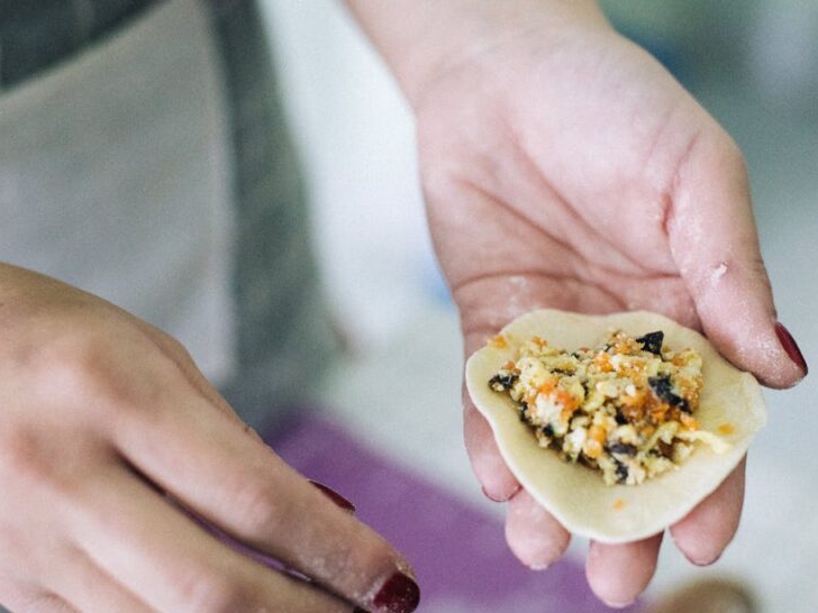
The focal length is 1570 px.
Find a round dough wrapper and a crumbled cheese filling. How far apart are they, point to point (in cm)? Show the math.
Round dough wrapper: pixel (588, 484), depth ≈ 45.9 cm
Crumbled cheese filling: pixel (611, 403), depth ≈ 46.0 cm
Gap across the image ≈ 2.5 cm
Depth gap = 46.0 − 45.9 = 0.1 cm
Total distance = √(gap across the image² + depth gap²) = √(2.5² + 0.1²) = 2.5 cm
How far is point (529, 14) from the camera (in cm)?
53.3
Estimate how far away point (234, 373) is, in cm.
65.6
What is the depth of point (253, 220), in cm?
63.9
